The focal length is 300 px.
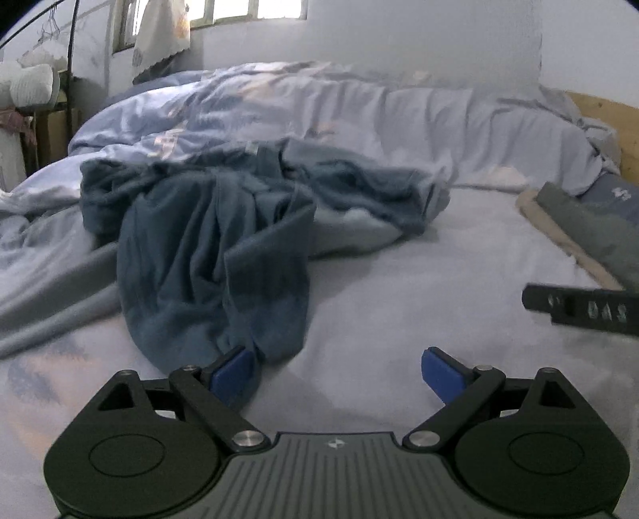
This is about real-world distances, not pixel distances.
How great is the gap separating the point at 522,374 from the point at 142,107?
3.447 ft

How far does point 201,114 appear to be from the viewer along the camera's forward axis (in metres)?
0.640

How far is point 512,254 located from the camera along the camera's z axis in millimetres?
300

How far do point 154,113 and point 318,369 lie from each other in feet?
2.904

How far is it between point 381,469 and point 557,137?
92.3 cm

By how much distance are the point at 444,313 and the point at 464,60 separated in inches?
52.34

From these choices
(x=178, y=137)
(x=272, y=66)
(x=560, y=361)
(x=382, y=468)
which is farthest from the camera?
(x=272, y=66)

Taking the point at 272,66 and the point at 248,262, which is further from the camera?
the point at 272,66

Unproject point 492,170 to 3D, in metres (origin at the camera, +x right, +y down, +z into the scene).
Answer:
(0.375, -0.258, 0.606)

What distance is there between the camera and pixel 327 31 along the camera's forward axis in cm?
90.0

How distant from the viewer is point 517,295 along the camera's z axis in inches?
9.24

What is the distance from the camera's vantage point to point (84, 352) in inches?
5.53

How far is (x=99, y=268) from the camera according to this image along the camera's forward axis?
0.179m

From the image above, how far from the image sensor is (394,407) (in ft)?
0.466

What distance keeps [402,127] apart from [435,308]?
0.594 meters

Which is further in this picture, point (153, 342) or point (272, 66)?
point (272, 66)

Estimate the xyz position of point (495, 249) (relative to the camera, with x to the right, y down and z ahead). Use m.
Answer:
(0.184, -0.034, 0.306)

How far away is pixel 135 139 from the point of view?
639 millimetres

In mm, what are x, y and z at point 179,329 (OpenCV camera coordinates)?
(-95, 30, 163)

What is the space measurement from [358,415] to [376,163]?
39.0cm

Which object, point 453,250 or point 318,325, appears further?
point 453,250

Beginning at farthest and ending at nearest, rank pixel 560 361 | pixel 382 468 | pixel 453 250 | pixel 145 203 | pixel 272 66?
pixel 272 66 > pixel 453 250 > pixel 145 203 > pixel 560 361 > pixel 382 468

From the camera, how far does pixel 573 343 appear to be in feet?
0.606
